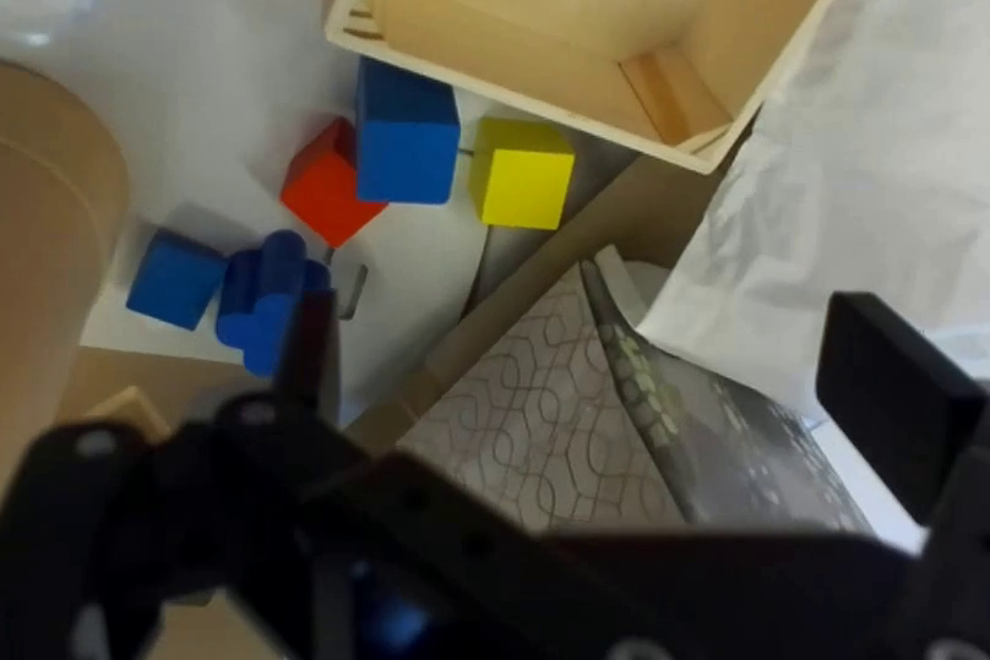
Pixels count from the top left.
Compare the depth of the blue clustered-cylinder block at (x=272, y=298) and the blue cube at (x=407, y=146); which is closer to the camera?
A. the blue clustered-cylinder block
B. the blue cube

B

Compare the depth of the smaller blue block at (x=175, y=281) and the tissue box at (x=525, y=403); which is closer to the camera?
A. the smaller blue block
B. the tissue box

B

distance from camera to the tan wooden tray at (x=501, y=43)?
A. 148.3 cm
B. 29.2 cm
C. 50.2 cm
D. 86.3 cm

B

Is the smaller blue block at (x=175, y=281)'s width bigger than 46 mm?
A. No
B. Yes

A

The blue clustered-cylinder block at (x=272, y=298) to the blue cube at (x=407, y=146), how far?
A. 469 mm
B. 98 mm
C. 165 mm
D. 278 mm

B

